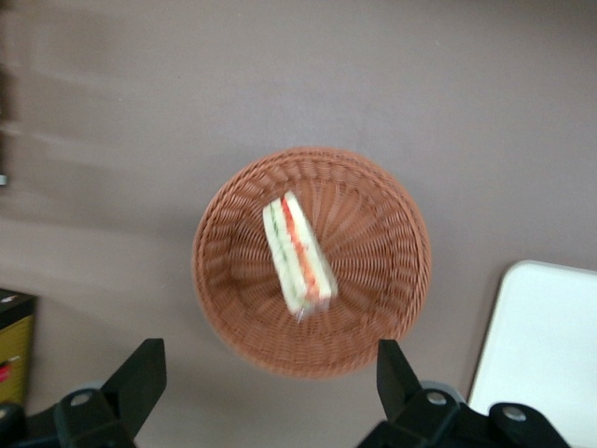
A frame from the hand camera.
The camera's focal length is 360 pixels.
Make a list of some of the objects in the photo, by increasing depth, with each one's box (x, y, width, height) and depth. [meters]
1. wrapped sandwich: [263, 192, 75, 128], 0.377 m
2. brown wicker basket: [192, 147, 239, 231], 0.476 m
3. white tray: [469, 261, 128, 187], 0.516 m

